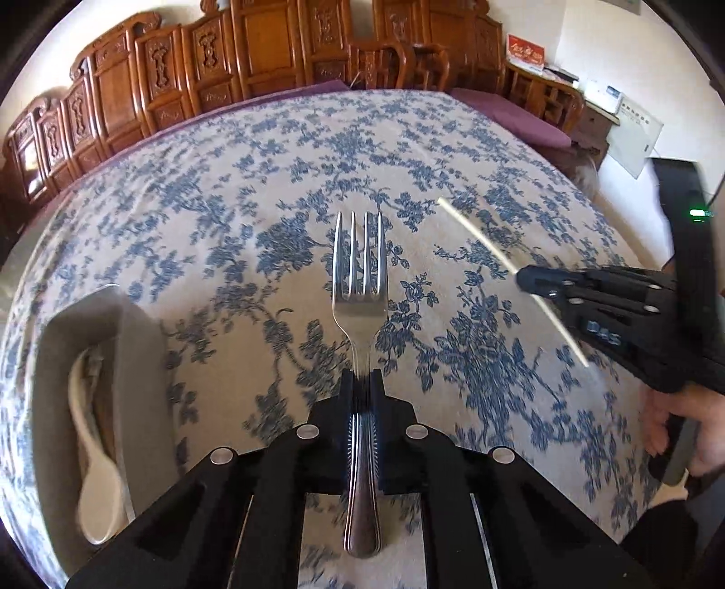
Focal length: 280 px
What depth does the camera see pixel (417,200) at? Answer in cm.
Roughly 25.1 centimeters
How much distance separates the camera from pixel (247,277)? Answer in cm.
Roughly 19.9 centimeters
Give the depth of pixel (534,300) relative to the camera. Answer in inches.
Roughly 7.6 inches
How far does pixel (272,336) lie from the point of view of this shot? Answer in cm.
Roughly 17.4 centimeters
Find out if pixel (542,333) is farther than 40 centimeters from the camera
No
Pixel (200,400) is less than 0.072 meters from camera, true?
No
